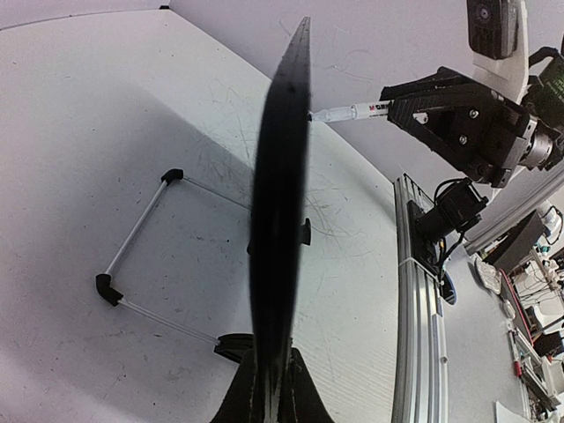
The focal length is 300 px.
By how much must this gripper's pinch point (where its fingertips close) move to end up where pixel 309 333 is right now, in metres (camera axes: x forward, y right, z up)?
(0.187, 0.035, -0.076)

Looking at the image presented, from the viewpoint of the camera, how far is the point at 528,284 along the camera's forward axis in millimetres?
2291

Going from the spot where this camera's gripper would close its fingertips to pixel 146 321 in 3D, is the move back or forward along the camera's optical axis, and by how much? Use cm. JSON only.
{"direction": "forward", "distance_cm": 10.4}

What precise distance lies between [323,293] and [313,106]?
492 millimetres

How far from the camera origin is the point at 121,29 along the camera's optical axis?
0.433 metres

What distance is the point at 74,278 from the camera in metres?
0.182

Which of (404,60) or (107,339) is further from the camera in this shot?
(404,60)

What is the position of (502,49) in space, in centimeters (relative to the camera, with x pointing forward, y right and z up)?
(15.1, 16.3, 11.2)

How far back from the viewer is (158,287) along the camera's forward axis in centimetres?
22.0

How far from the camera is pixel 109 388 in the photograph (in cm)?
15.1

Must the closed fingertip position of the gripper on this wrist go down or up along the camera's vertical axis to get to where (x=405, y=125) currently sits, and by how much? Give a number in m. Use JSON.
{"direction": "up", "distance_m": 0.107}

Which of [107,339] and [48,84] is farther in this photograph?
[48,84]

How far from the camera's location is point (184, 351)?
0.200 m

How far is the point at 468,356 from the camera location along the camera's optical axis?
16.62 inches

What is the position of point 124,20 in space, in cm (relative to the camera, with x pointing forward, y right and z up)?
(46.3, -29.5, 36.5)

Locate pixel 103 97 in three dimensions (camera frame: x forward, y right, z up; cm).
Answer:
(30.9, -20.9, 13.3)

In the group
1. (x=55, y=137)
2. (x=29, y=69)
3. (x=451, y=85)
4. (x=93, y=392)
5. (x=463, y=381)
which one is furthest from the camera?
(x=463, y=381)

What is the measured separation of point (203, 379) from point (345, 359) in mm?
161

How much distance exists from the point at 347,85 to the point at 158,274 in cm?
59.0

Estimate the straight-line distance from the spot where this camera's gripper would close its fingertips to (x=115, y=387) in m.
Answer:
0.139

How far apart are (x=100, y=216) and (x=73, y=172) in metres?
0.054

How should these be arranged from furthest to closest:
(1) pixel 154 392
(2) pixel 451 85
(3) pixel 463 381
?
(3) pixel 463 381, (2) pixel 451 85, (1) pixel 154 392

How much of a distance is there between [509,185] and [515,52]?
65.7cm

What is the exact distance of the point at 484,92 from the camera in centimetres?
16.6

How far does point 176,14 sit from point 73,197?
2.071ft

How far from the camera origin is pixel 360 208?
51.3 centimetres

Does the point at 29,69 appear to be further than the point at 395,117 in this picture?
Yes
